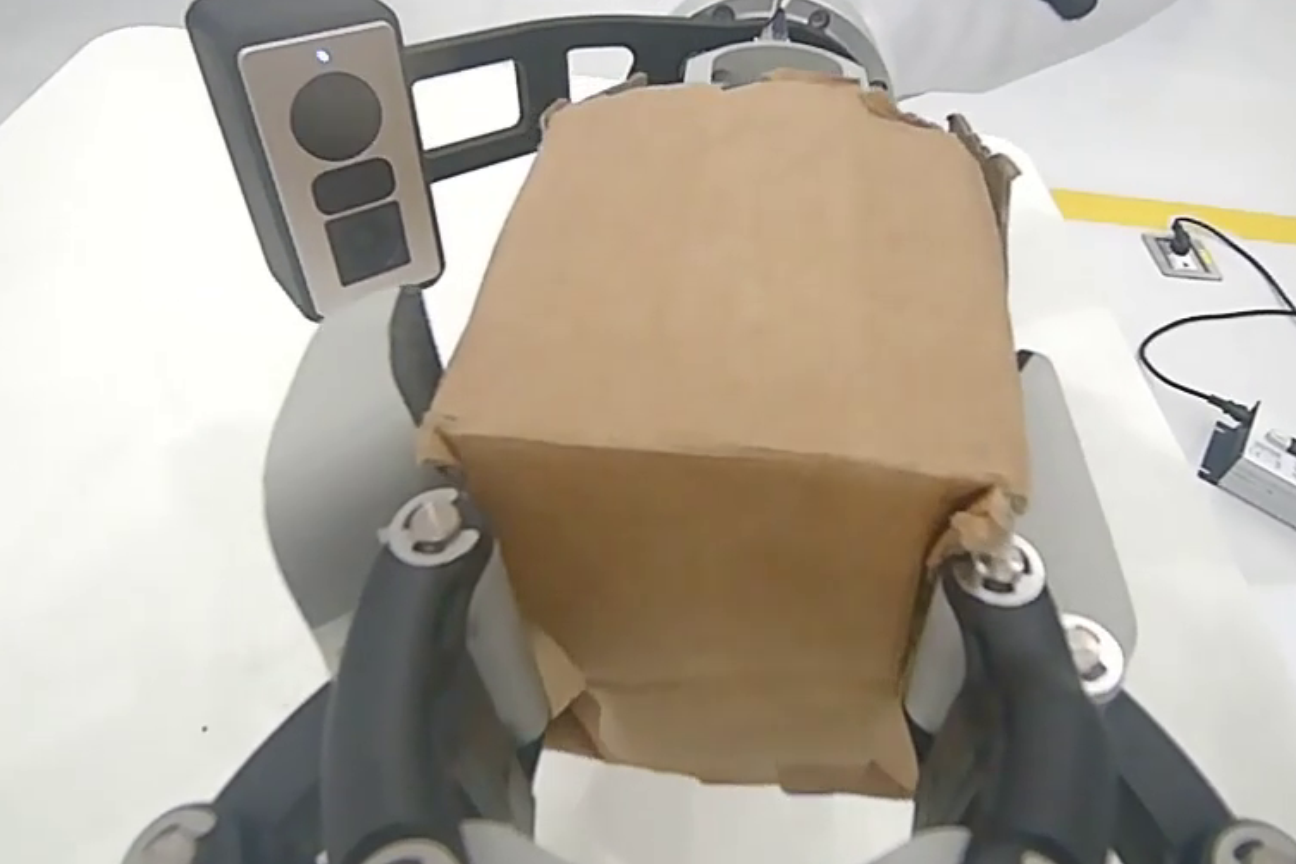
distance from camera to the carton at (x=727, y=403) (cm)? 9.4 centimeters or so.
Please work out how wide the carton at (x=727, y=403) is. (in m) I'd estimate 0.068 meters.
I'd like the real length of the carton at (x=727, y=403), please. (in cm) Best guess, 11.4 centimeters.
